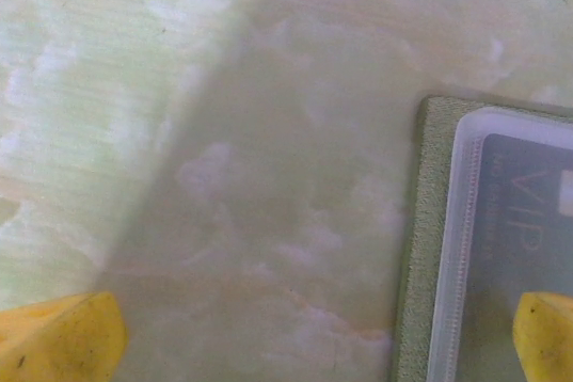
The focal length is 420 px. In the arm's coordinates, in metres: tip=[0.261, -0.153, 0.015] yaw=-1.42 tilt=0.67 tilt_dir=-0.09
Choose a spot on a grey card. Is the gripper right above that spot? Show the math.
Grey card: pixel (564, 232)
Where the gripper would land: (308, 283)
Gap right in the image ≈ 0.066 m
Gap up in the image ≈ 0.012 m
Image right, in the arm's axes = (cos(yaw), sin(yaw)) = (cos(-1.42), sin(-1.42)) = (0.150, -0.989)
Image up, in the arm's axes = (-sin(yaw), cos(yaw)) = (0.989, 0.150)
Move = gap right × image right + gap up × image up = 0.066 × (0.150, -0.989) + 0.012 × (0.989, 0.150) = (0.022, -0.063) m
Goal = tip + move = (0.261, -0.153) + (0.022, -0.063) = (0.283, -0.216) m
Distance to move = √(0.022² + (-0.063)²) = 0.067 m
Lined up (within 0.02 m)? 0.067 ≥ 0.02, so no
